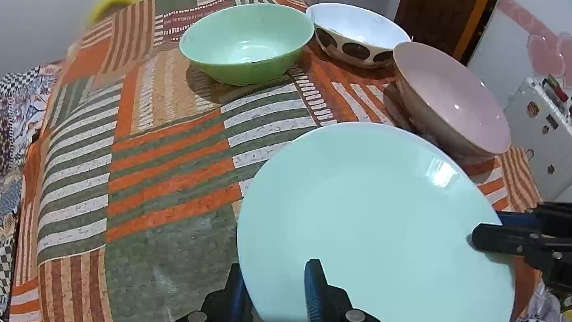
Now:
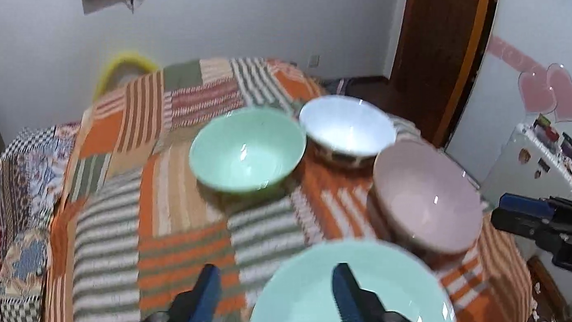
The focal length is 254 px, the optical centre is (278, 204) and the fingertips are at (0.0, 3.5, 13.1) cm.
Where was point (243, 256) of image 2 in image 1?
[238, 141]
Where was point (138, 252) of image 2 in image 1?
[112, 153]
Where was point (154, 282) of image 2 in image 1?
[127, 182]
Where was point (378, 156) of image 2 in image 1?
[396, 46]
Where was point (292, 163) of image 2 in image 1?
[298, 44]
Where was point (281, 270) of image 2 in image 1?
[282, 152]
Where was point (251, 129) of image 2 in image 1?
[251, 19]
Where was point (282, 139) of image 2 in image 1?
[286, 25]
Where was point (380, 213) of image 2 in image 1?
[400, 107]
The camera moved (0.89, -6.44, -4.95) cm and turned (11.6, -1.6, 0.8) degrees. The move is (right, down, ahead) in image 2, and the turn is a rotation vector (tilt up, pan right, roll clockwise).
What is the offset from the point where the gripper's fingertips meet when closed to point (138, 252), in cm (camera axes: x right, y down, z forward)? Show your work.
In image 1: (112, 153)
Lens distortion: too large to triangulate
Estimated depth ≈ 27.4 cm
Right of the camera ≈ -17.1 cm
Down from the camera ≈ 5.9 cm
From the fingertips = (right, down, depth) − fingertips = (-17.1, 5.9, 27.4) − (0.0, 3.5, 13.1) = (-17.1, 2.4, 14.3) cm
Between the fingers? no
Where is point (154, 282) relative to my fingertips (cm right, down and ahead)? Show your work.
In image 1: (127, 182)
Lens distortion: too large to triangulate
Estimated depth ≈ 25.0 cm
Right of the camera ≈ -13.8 cm
Down from the camera ≈ 8.7 cm
From the fingertips = (right, down, depth) − fingertips = (-13.8, 8.7, 25.0) − (0.0, 3.5, 13.1) = (-13.8, 5.2, 11.9) cm
Between the fingers? no
